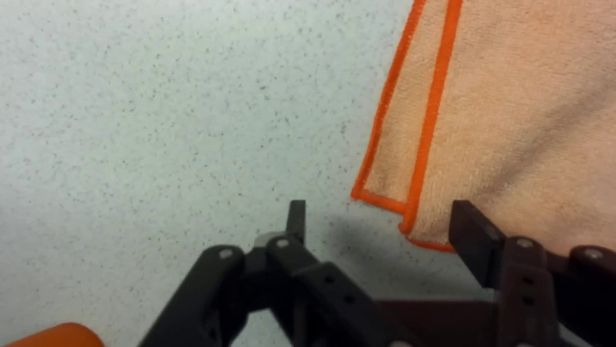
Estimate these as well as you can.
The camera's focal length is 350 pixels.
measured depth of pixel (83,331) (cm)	24.0
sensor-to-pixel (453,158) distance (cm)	18.1
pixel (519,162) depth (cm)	17.5
